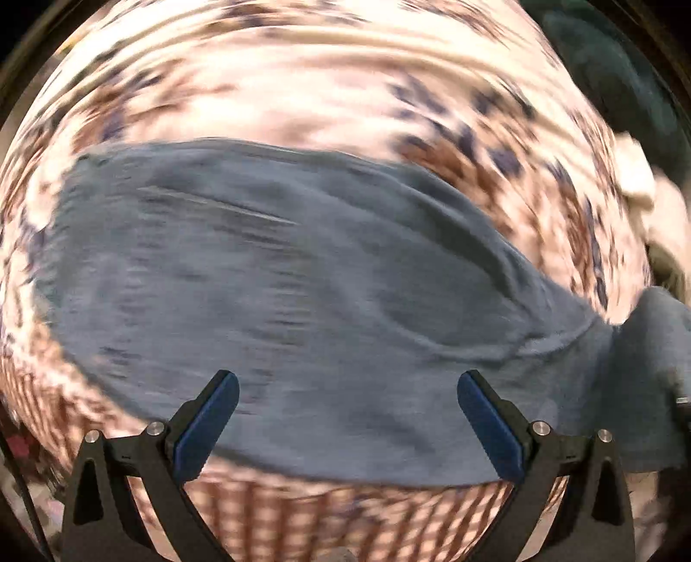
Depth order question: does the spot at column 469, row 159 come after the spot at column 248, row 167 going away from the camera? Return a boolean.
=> true
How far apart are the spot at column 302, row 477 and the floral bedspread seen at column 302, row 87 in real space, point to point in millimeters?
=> ~349 mm
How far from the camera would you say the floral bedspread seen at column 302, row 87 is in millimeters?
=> ~194 mm
